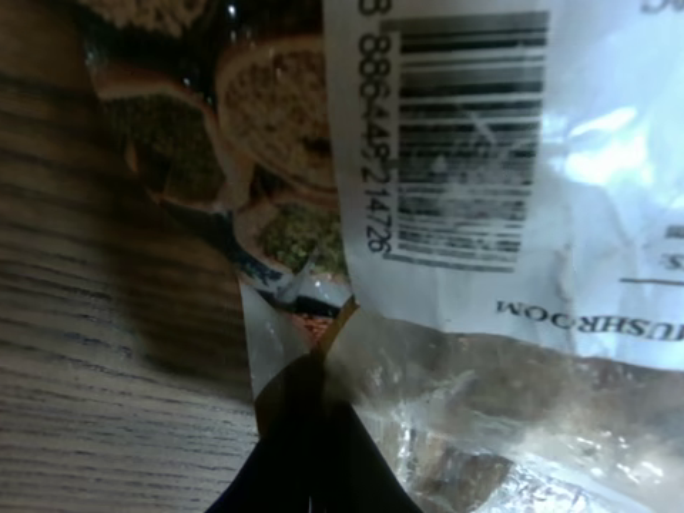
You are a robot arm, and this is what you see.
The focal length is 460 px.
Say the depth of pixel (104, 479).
94 mm.
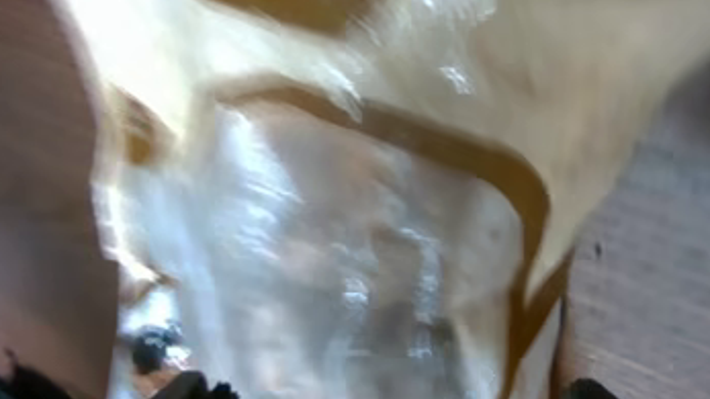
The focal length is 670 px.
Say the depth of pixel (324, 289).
133 mm.
